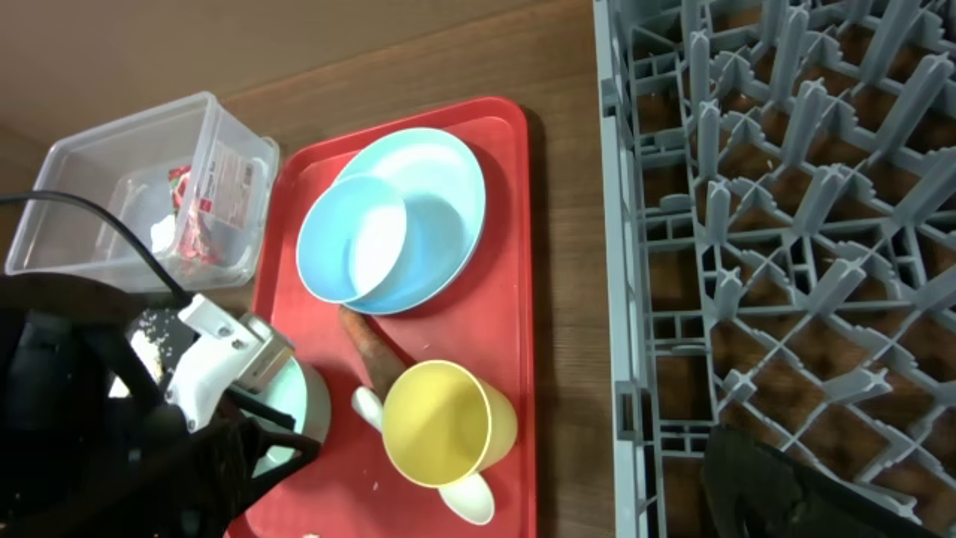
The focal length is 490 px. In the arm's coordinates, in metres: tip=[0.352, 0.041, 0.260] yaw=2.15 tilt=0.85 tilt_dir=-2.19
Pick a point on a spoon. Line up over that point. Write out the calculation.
Spoon: at (466, 495)
Going straight down, the gripper lands at: (626, 446)
Offset right in the picture ~ -0.115 m
Offset up in the picture ~ -0.033 m
Picture right, in the arm's axes = (cos(yaw), sin(yaw)) = (cos(2.15), sin(2.15)) = (-0.547, 0.837)
Picture up, in the arm's axes = (-sin(yaw), cos(yaw)) = (-0.837, -0.547)
Move = offset right * picture right + offset up * picture up = -0.115 * (-0.547, 0.837) + (-0.033) * (-0.837, -0.547) = (0.091, -0.078) m
New position = tip + move = (0.352, 0.041) + (0.091, -0.078) = (0.443, -0.037) m
Distance to move = sqrt(0.091**2 + (-0.078)**2) = 0.120 m
Lined up to begin with (within 0.02 m)? 0.120 >= 0.02, so no
